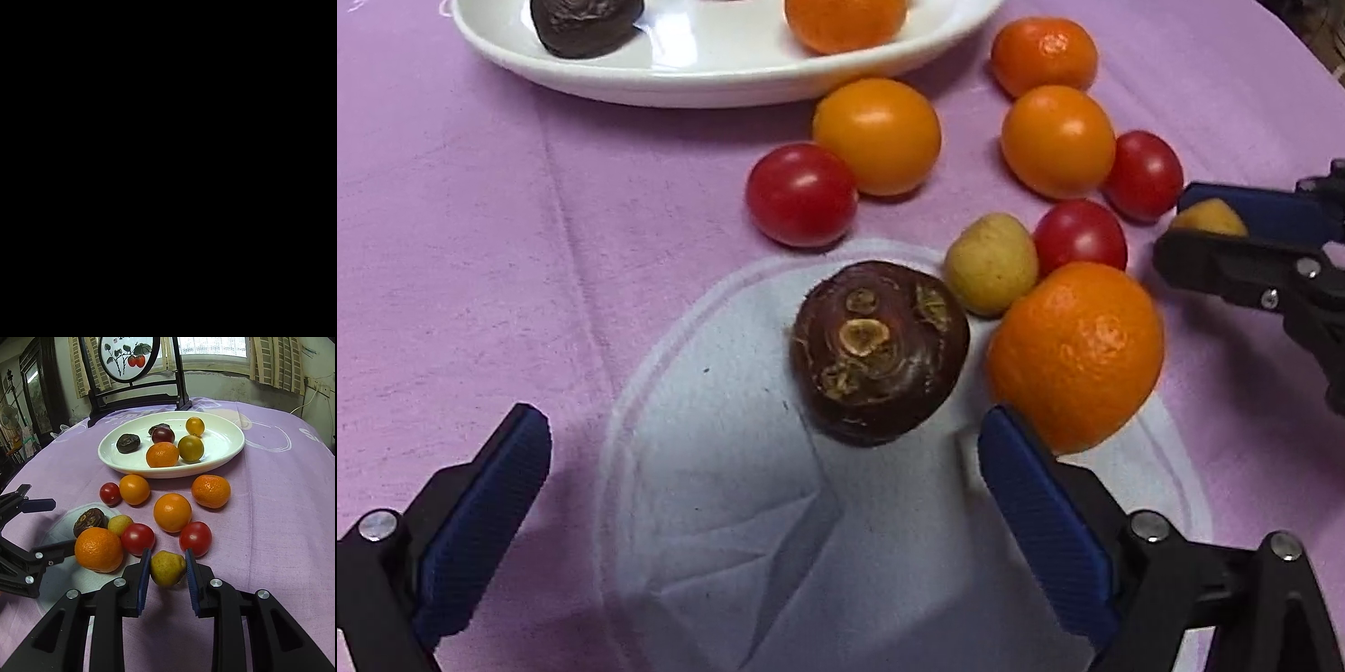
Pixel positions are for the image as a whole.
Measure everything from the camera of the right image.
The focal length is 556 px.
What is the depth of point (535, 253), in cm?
15.7
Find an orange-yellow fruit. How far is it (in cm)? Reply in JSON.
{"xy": [877, 136], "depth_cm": 15.0}
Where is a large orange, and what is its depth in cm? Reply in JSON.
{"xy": [1075, 357], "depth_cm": 9.7}
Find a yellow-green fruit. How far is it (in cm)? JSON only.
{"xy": [1209, 217], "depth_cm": 12.2}
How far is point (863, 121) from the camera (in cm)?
15.1
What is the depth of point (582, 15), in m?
0.187
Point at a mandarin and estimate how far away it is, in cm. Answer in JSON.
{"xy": [1044, 57], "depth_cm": 17.4}
